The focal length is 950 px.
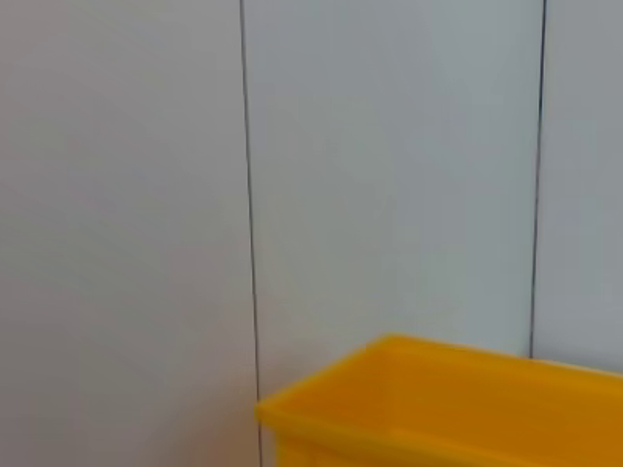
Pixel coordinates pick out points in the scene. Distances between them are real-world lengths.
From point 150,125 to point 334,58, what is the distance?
0.169 metres

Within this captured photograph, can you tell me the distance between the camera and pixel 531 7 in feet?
2.769

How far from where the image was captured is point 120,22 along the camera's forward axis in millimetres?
464

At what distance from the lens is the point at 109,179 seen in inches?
18.42

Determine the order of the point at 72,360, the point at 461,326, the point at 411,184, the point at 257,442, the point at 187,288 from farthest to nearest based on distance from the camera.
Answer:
the point at 461,326 → the point at 411,184 → the point at 257,442 → the point at 187,288 → the point at 72,360

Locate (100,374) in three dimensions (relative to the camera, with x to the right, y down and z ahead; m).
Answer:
(-0.107, 0.072, 0.475)

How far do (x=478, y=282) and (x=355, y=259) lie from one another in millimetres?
199

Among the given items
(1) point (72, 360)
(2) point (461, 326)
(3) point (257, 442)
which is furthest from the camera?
(2) point (461, 326)

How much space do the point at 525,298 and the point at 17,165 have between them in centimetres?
59.6

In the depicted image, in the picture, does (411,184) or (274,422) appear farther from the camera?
(411,184)

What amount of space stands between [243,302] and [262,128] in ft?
0.342

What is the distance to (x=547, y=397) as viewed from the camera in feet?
1.752

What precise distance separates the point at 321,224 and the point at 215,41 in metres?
0.153

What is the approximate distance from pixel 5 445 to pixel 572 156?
0.596m

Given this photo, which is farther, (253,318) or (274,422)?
(253,318)

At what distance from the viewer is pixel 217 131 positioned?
1.738ft

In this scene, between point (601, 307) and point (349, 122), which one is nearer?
point (349, 122)

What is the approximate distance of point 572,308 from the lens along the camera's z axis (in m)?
0.893

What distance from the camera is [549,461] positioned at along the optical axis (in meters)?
0.538

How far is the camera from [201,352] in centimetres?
53.6

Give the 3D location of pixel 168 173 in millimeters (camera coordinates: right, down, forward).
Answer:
(-76, -32, 501)

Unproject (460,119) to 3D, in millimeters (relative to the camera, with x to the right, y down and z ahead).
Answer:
(117, -90, 762)

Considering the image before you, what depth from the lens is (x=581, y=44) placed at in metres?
0.843
